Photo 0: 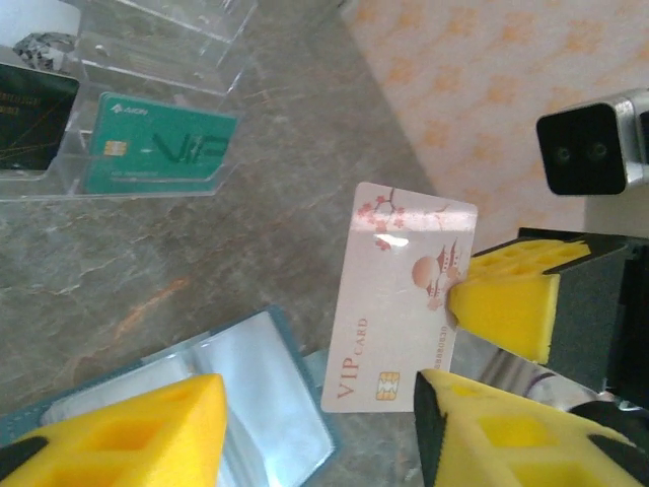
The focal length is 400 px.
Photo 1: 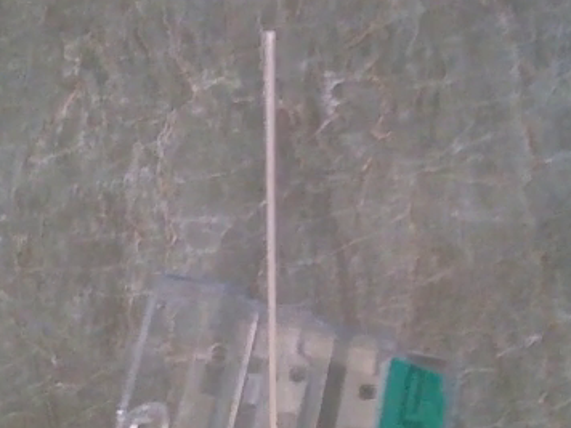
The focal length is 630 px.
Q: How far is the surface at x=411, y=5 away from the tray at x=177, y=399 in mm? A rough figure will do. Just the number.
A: 230
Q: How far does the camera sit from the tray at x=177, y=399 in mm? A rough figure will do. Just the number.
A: 287
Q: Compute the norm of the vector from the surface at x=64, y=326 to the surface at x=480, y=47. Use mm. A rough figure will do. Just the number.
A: 249
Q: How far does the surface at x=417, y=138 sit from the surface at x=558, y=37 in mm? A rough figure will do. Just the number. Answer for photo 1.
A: 84
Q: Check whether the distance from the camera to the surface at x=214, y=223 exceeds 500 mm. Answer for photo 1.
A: no
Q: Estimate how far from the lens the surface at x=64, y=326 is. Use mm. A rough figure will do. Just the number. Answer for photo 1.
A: 313
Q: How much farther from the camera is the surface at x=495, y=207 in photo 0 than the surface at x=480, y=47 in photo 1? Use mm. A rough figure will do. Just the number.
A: 349
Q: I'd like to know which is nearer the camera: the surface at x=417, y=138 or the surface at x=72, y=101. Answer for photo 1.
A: surface at x=417, y=138
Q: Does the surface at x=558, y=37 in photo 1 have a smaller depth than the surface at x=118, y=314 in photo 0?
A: no
